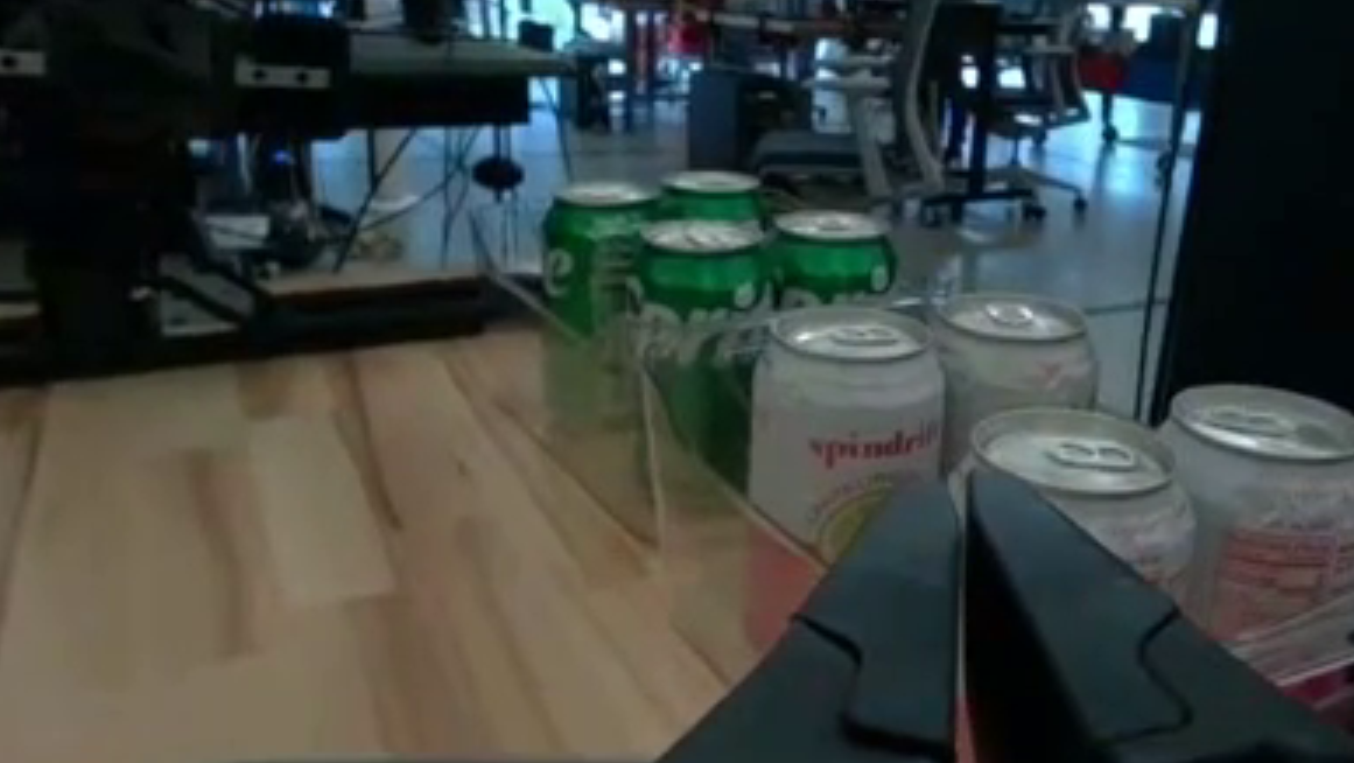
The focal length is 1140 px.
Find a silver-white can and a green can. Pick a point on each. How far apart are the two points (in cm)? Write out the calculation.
Silver-white can: pixel (1012, 337), depth ~ 37.6 cm
Green can: pixel (704, 201), depth ~ 55.7 cm
Difference in the image plane ~ 13.7 cm
Depth difference = 55.7 - 37.6 = 18.1 cm
Distance = sqrt(difference in the image plane**2 + depth difference**2) = sqrt(13.7**2 + 18.1**2) = 22.7 cm
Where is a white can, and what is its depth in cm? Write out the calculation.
Location: (851, 369)
Edges: (755, 429), (940, 438)
Apparent span = sqrt((940 - 755)**2 + (438 - 429)**2) = 185 px
Real span ~ 6.0 cm
Depth = focal length * real span / apparent span = 1140 * 6.0 / 185 = 37.0 cm
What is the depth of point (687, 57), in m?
4.88
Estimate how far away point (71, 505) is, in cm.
49.9
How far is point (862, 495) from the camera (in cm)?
36.1
